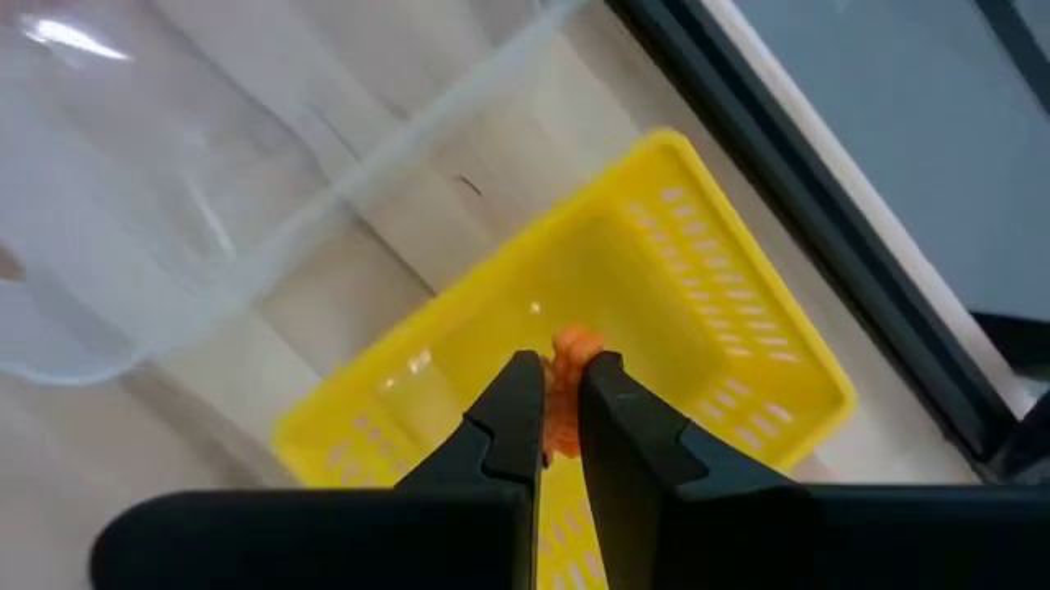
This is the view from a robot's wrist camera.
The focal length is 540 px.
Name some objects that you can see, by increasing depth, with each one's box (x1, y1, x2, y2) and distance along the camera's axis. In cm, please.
black metal frame: [607, 0, 1019, 480], 19.6 cm
clear plastic container: [0, 0, 581, 384], 19.6 cm
yellow plastic basket: [276, 131, 855, 588], 21.4 cm

